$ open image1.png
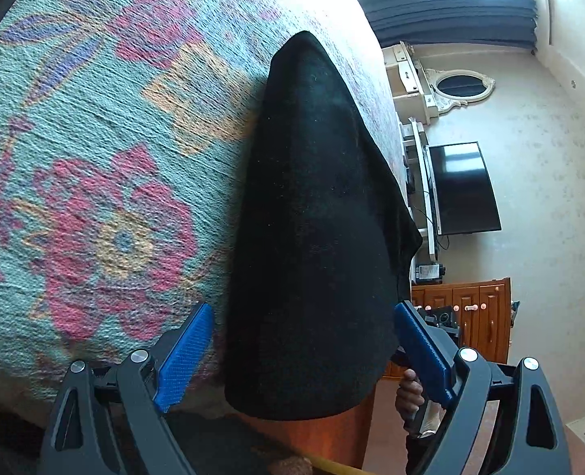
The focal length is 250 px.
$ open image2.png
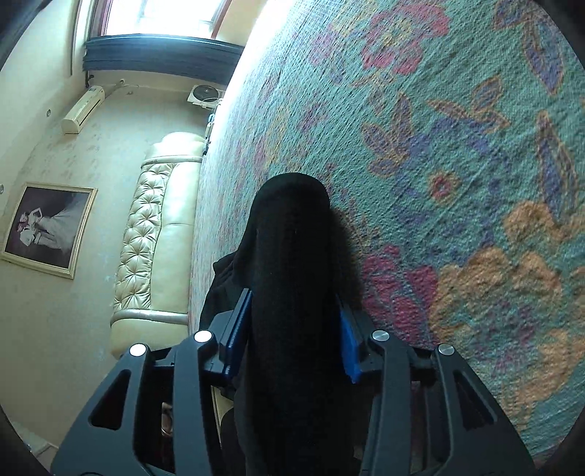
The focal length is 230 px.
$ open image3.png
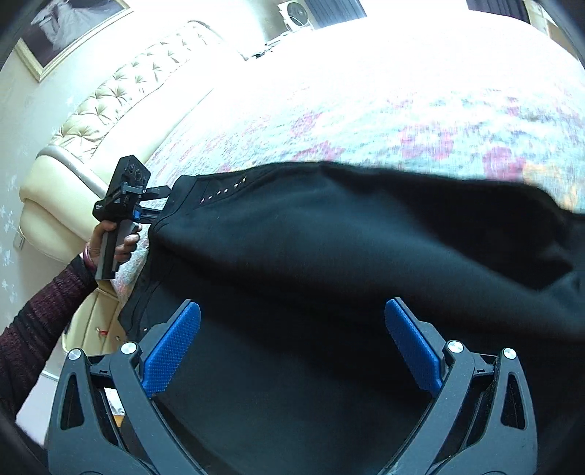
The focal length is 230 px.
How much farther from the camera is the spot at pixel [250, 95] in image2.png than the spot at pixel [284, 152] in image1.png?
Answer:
361mm.
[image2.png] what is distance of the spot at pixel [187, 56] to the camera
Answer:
1937mm.
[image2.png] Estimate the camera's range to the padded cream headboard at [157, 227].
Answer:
1419mm.
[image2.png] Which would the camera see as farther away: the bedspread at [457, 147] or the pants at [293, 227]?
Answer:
The pants.
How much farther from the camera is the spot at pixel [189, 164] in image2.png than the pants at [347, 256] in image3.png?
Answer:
1564mm.
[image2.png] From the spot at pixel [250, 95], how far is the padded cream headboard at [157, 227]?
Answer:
1311mm.
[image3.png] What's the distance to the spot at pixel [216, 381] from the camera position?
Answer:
167mm.
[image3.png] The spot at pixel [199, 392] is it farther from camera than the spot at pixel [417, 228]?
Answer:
Yes.
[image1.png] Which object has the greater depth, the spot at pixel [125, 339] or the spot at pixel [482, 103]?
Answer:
The spot at pixel [482, 103].
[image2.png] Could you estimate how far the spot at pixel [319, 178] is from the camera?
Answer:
168mm.
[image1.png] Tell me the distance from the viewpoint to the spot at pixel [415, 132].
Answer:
1902mm.
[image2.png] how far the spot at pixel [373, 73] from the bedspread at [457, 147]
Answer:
84mm.
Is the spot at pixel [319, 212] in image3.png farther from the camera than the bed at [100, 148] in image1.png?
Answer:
Yes.
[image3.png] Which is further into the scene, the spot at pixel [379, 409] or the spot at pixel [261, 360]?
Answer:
The spot at pixel [261, 360].
